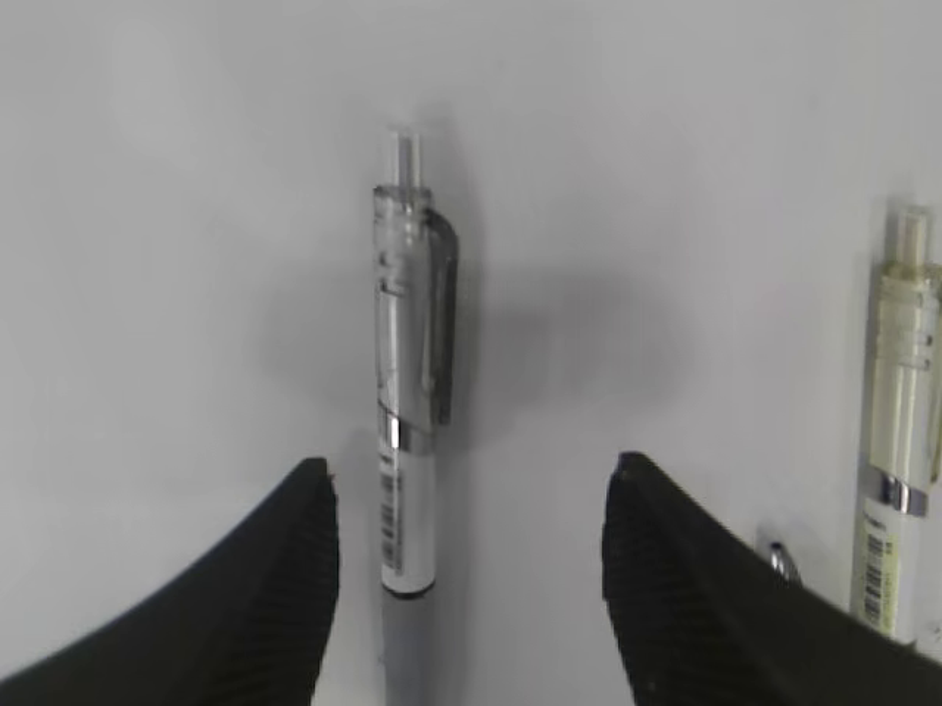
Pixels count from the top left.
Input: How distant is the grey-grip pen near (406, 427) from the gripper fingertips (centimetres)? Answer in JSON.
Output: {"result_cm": 2.6}
